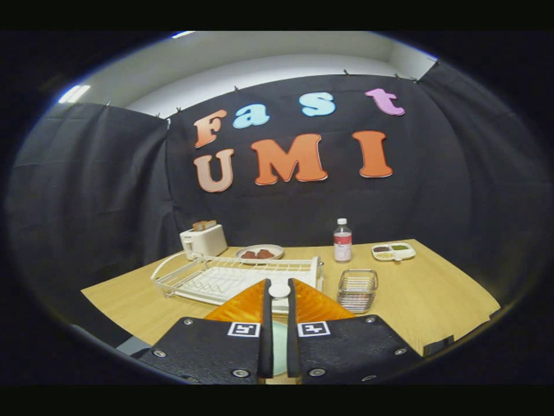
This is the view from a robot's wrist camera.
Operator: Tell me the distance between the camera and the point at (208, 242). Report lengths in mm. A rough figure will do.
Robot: 735
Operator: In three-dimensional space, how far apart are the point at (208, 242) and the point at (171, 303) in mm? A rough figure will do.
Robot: 360
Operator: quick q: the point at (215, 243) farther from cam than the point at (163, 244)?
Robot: no
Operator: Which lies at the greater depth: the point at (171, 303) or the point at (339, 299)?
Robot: point at (171, 303)
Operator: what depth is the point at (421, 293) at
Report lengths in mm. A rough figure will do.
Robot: 318
